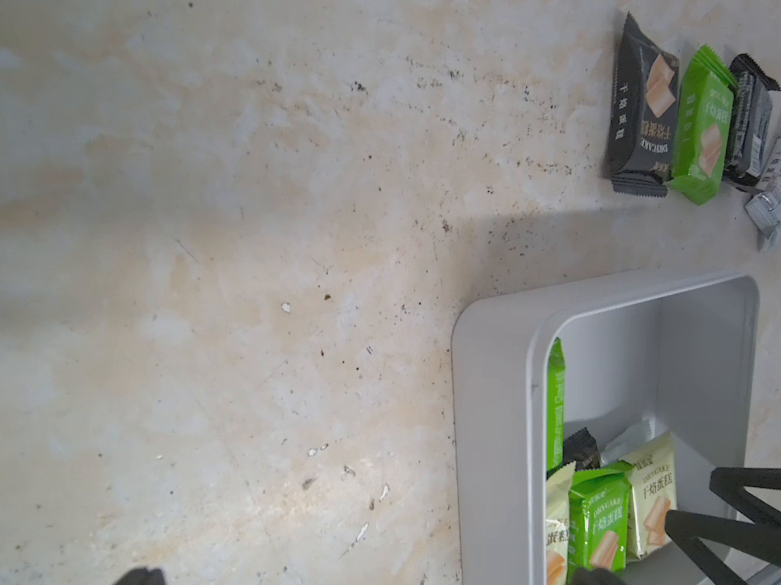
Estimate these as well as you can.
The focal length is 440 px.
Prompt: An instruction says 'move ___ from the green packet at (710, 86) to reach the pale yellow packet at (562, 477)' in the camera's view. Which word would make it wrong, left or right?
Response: right

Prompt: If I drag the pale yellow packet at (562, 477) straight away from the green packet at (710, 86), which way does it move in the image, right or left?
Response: left

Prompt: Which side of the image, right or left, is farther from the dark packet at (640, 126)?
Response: left

